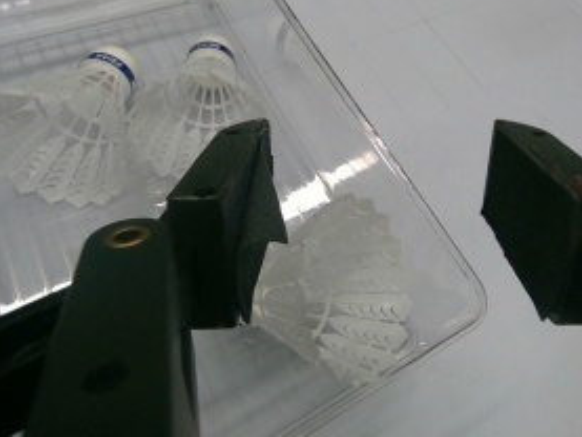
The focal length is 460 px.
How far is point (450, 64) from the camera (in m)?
0.302
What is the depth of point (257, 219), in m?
0.095
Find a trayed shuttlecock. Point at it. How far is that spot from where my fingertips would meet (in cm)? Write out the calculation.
Where the fingertips would meet: at (378, 165), depth: about 10.8 cm
Trayed shuttlecock: at (185, 108), depth: about 23.4 cm
Forward = object depth - fingertip depth = 23.4 - 10.8 = 12.6 cm
Right of the fingertips: about -9.3 cm
Down from the fingertips: about -3.5 cm
Distance = sqrt(forward^2 + right^2 + down^2) = sqrt(12.6^2 + (-9.3)^2 + (-3.5)^2) = 16.0 cm
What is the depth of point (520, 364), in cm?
21.6
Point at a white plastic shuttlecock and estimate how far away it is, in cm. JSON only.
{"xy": [47, 127], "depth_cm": 22.1}
